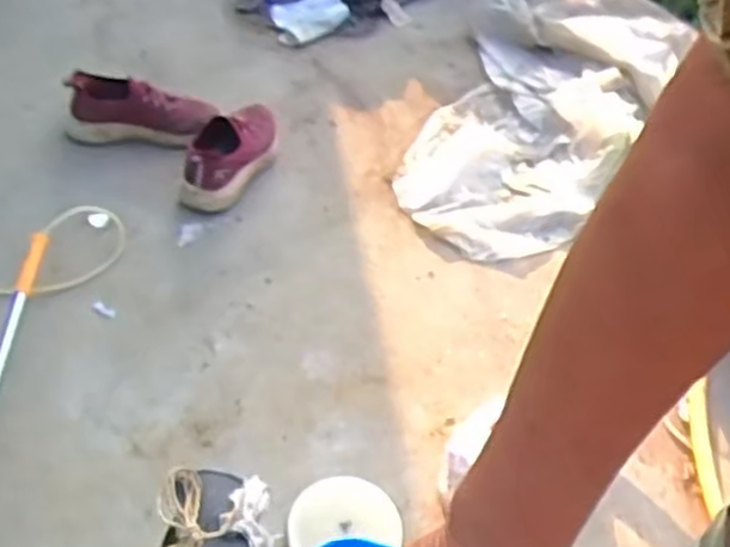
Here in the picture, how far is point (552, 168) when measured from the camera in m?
1.514

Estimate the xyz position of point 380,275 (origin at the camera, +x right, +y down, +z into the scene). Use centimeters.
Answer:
(2.5, 0.3, 132.1)

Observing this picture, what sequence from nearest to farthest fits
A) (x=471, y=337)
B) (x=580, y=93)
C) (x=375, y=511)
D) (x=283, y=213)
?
1. (x=375, y=511)
2. (x=471, y=337)
3. (x=283, y=213)
4. (x=580, y=93)

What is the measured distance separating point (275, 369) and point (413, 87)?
795 millimetres

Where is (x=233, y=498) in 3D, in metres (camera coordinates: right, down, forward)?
(-0.079, 0.136, 0.503)

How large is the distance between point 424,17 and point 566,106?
467mm

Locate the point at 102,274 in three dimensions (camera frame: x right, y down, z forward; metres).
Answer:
(-0.394, 0.001, 1.252)

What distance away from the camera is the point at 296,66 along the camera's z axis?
5.612 feet

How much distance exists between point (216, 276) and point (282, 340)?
16.2cm

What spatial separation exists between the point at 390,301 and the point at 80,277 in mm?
462

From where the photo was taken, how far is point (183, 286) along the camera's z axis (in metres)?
1.258

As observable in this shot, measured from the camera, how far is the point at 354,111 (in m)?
1.618

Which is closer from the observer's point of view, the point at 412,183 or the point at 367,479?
the point at 367,479

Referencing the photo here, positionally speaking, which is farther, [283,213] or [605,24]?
[605,24]

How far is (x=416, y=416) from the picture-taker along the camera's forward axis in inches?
44.78

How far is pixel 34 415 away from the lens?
104.2 centimetres

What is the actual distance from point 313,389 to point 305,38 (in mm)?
907

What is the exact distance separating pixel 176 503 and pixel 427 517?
23.67 inches

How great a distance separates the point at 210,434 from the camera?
1088mm

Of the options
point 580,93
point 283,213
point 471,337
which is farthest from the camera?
point 580,93

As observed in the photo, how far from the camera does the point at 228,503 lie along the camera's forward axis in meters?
0.500

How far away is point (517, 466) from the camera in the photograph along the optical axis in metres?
0.374

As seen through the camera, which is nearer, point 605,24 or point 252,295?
point 252,295
